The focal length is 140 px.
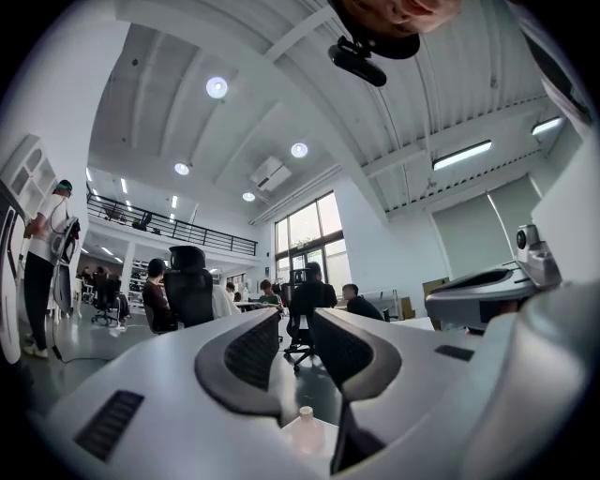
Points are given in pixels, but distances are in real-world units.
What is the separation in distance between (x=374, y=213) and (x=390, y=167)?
6.970ft

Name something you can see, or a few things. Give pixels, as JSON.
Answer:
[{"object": "bottle", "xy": [302, 429]}]

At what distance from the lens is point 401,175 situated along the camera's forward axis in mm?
2218

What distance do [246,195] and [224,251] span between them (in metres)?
2.648

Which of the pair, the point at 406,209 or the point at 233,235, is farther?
the point at 233,235

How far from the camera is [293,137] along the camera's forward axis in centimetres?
444.8

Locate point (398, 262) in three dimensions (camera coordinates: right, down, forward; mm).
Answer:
(2431, 536, 3009)

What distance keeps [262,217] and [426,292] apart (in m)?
7.010

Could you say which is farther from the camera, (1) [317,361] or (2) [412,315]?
(2) [412,315]

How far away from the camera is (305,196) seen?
5.833 metres

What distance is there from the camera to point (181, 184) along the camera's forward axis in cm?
466.5

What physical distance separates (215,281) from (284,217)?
17.156ft

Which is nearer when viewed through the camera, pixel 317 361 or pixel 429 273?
pixel 317 361

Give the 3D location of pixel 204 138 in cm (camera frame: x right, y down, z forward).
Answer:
(-343.6, -372.7, 392.9)

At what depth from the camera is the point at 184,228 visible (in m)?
4.713

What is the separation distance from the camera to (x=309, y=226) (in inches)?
223.93

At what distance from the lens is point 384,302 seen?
2.747 m

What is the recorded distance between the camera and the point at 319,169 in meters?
5.160
